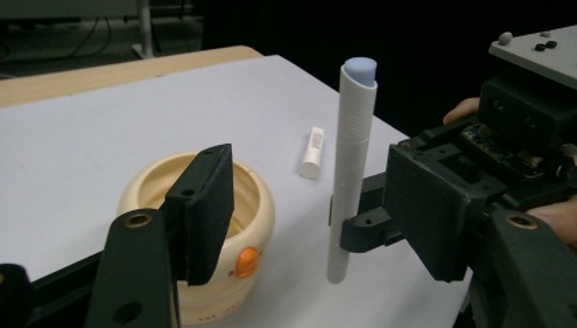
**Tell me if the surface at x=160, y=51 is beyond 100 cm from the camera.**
Yes.

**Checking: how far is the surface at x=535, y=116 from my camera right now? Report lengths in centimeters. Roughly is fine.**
About 14 cm.

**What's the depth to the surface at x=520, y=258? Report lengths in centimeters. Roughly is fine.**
About 6 cm.

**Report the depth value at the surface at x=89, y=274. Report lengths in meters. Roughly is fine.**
About 0.07 m.

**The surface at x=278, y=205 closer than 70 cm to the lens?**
Yes.

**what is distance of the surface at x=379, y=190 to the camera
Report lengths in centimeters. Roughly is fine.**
About 17 cm.

